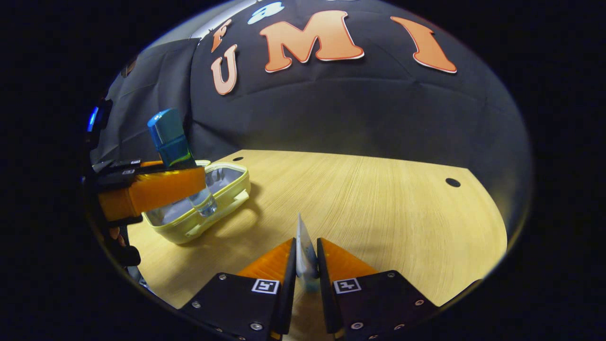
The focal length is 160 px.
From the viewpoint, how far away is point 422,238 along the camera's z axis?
0.579ft

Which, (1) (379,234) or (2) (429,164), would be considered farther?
(2) (429,164)

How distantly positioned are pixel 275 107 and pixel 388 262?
609mm

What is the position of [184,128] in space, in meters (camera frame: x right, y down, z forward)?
(-0.774, -0.341, 0.694)

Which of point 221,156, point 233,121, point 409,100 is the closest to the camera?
point 409,100

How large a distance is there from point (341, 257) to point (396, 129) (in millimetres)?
436

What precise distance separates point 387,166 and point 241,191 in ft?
1.325

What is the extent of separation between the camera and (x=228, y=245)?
22.9 cm

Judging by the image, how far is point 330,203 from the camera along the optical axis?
309mm

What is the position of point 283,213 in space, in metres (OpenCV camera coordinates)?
(-0.044, 0.091, 0.302)

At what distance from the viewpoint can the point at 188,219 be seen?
0.197 metres

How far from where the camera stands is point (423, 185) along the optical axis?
29.6 centimetres

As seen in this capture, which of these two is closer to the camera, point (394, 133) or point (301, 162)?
point (394, 133)

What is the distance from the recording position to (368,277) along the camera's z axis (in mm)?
64

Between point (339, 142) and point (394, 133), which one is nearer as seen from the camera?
point (394, 133)

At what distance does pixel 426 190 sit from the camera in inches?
10.90

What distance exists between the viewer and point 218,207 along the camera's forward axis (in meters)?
0.258

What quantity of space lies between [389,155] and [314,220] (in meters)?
0.360

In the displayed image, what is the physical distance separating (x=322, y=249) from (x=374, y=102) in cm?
43.4

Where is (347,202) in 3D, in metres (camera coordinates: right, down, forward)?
(0.089, 0.066, 0.303)

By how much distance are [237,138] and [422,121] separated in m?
0.795

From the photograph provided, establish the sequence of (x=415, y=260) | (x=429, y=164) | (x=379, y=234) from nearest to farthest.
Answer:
(x=415, y=260) < (x=379, y=234) < (x=429, y=164)

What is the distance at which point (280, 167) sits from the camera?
1.670 feet
